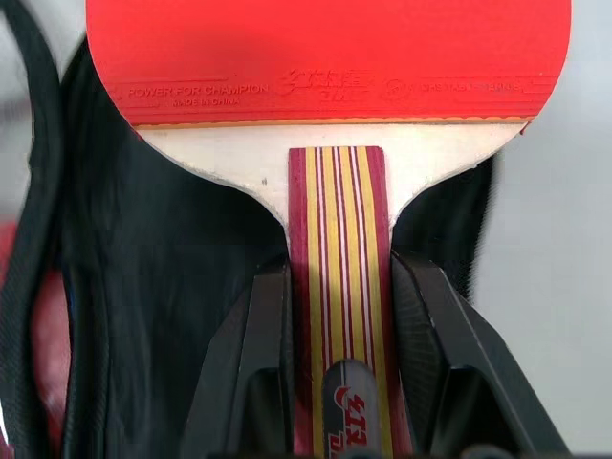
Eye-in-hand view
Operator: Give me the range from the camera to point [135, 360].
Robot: Around 13.4 centimetres.
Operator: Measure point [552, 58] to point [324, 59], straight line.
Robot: Around 6.5 centimetres.
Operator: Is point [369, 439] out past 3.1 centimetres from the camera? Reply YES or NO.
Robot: YES.
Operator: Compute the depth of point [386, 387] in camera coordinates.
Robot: Around 7.8 centimetres.
